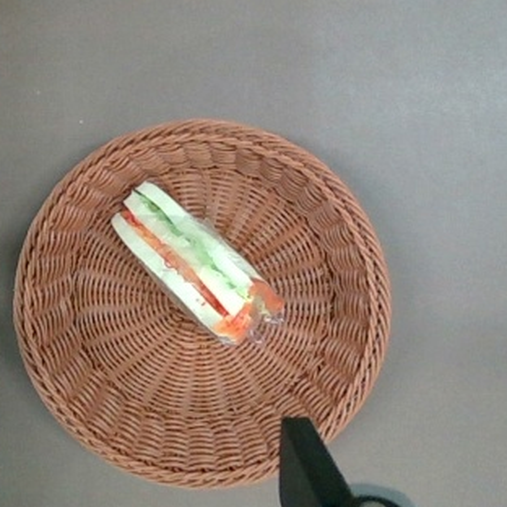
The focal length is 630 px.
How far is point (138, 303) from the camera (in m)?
0.533
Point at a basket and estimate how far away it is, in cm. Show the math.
Position in the image: (93, 379)
Edges: (43, 399), (360, 204)
Size in pixels = √((360 − 43)² + (399 − 204)²) = 372 px
Real size ≈ 29.2 cm
Distance = focal length × real size ÷ size in pixels = 630 × 29.2 ÷ 372 = 49.5 cm
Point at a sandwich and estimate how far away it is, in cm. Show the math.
Position in the image: (197, 262)
Edges: (170, 291), (223, 238)
Size in pixels = √((223 − 170)² + (291 − 238)²) = 75 px
Real size ≈ 5.2 cm
Distance = focal length × real size ÷ size in pixels = 630 × 5.2 ÷ 75 = 43.7 cm
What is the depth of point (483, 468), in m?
0.548
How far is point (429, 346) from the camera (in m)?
0.540
